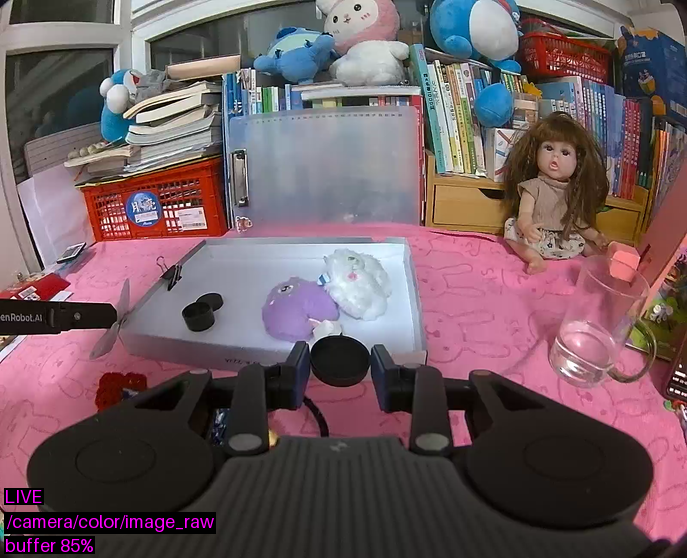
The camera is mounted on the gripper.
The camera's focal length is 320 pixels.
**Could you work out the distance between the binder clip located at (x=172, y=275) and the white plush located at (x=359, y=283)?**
around 236 mm

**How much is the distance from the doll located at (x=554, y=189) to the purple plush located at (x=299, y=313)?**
around 416 mm

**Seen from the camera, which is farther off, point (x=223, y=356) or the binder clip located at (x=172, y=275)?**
the binder clip located at (x=172, y=275)

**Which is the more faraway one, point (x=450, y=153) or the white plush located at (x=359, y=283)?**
point (x=450, y=153)

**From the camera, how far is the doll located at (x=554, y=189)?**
around 398 mm

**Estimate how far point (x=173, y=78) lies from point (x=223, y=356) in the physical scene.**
around 544 mm

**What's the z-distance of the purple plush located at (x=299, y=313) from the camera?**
around 290 mm

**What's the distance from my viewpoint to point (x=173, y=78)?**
around 469 mm

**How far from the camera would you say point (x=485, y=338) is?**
around 287 mm

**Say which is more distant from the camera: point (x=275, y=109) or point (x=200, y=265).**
point (x=275, y=109)

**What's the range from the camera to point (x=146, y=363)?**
around 268 mm

